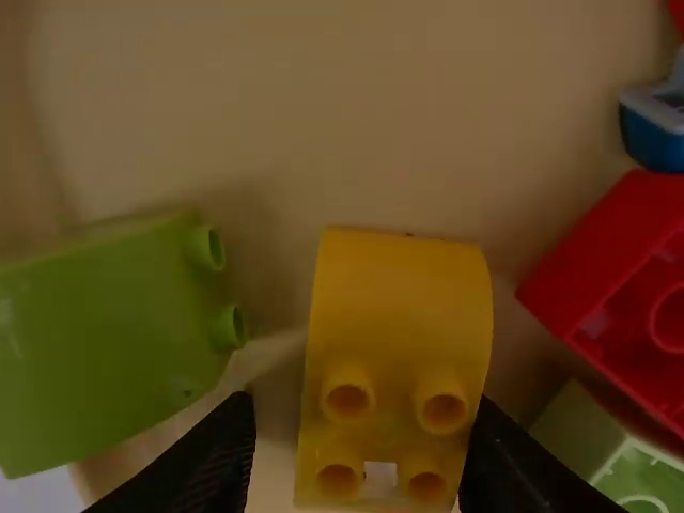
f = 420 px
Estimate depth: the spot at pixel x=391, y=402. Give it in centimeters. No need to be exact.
7
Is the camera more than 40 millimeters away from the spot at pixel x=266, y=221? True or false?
true
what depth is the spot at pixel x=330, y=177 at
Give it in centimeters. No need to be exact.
8
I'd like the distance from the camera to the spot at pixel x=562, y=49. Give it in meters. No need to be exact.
0.07
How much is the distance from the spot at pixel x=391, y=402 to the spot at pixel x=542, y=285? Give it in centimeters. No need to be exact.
4
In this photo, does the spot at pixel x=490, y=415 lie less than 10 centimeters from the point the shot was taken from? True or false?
true
